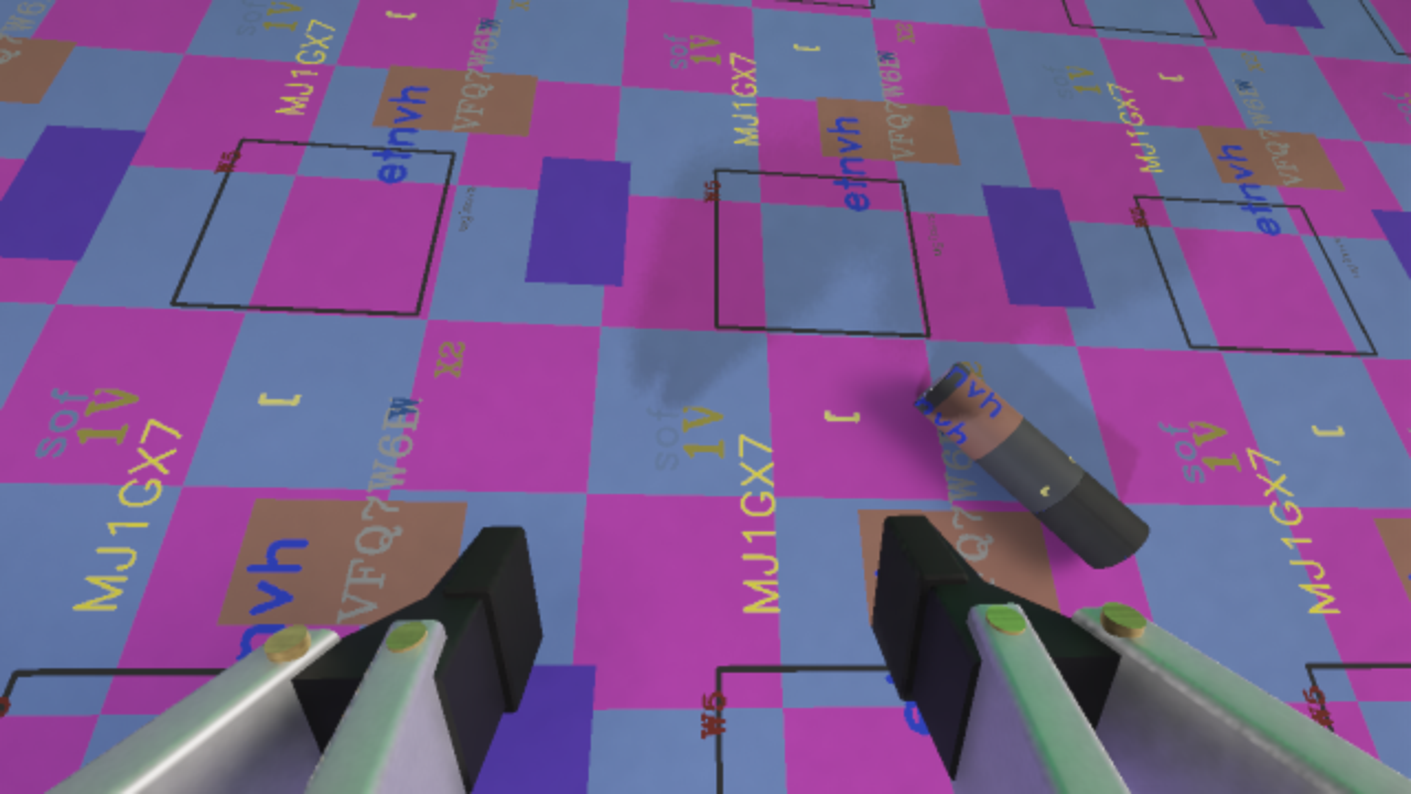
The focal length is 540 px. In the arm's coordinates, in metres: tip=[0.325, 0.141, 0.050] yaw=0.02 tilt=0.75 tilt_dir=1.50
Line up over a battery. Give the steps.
Battery: at (1032, 468)
Going straight down, the gripper lands at: (691, 588)
Error right in the image ≈ 0.093 m
Error up in the image ≈ 0.028 m
Image right, in the arm's axes = (cos(yaw), sin(yaw)) = (cos(0.02), sin(0.02)) = (1.000, 0.020)
Image up, in the arm's axes = (-sin(yaw), cos(yaw)) = (-0.020, 1.000)
Move = error right * image right + error up * image up = 0.093 * (1.000, 0.020) + 0.028 * (-0.020, 1.000) = (0.092, 0.030) m
Goal = tip + move = (0.325, 0.141) + (0.092, 0.030) = (0.417, 0.171) m
Distance to move = sqrt(0.092^2 + 0.030^2) = 0.097 m
Lined up to begin with (within 0.02 m)? 0.097 >= 0.02, so no
